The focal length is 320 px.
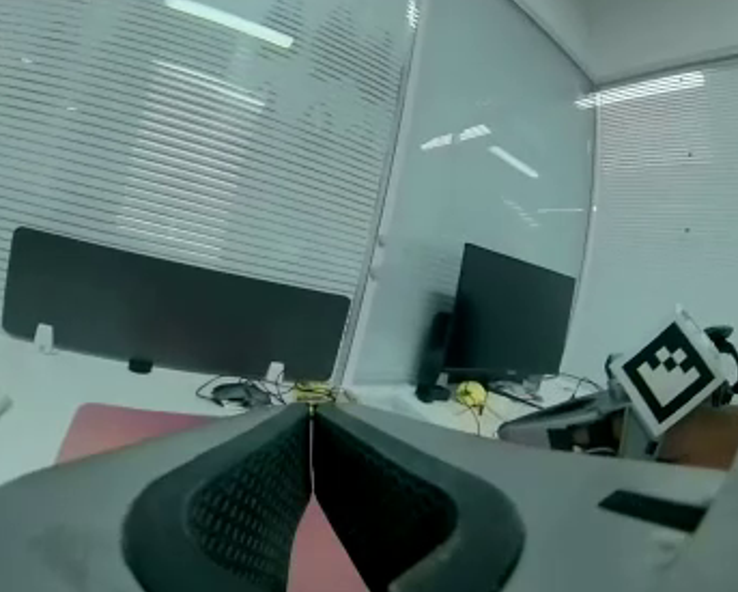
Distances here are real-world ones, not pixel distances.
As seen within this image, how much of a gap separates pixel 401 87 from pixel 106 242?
2.916 feet

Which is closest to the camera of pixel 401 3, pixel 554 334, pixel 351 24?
pixel 351 24

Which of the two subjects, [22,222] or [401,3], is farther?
[401,3]

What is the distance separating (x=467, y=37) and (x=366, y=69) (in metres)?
0.504

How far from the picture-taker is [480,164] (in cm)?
106.7

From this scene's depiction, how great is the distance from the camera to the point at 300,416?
4.03 inches

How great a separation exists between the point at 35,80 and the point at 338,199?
2.557ft

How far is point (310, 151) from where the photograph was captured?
29.26 inches

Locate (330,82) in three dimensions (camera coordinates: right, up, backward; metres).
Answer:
(-0.083, 0.552, -0.732)

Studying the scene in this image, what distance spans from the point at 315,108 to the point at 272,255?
0.391 m

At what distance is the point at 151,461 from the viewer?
0.212ft

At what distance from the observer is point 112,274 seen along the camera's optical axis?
20.69 inches

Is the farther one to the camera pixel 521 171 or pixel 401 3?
pixel 521 171

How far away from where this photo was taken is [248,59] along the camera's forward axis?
0.608 m

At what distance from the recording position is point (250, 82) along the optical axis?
0.626 meters

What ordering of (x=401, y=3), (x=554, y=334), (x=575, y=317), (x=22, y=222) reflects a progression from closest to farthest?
1. (x=22, y=222)
2. (x=401, y=3)
3. (x=554, y=334)
4. (x=575, y=317)

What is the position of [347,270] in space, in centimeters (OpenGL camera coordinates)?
(-5.6, 6.8, -86.4)

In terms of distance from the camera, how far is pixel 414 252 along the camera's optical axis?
970 millimetres

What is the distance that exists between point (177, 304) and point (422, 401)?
2.126 feet

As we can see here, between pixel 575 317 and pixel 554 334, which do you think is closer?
pixel 554 334

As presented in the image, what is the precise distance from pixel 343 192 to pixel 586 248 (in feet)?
4.687

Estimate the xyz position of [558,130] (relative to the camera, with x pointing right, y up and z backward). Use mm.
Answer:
(901, 720, -1322)

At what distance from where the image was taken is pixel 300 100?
2.296 ft
